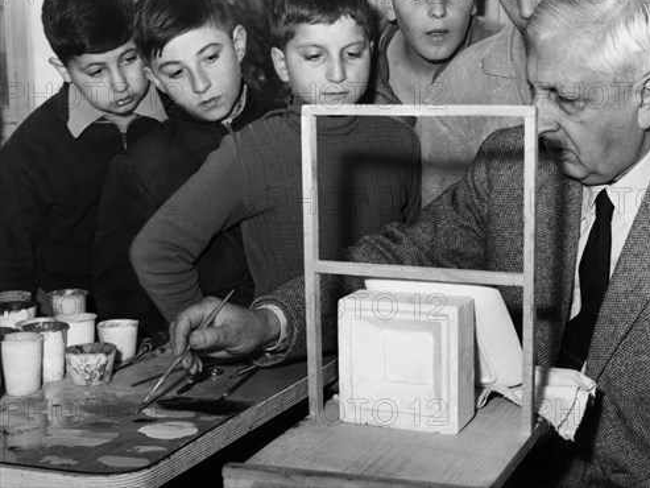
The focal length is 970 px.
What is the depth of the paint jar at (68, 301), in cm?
252.3
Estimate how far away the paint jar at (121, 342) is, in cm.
230.5
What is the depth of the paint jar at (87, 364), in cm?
209.2
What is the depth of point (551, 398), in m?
1.815
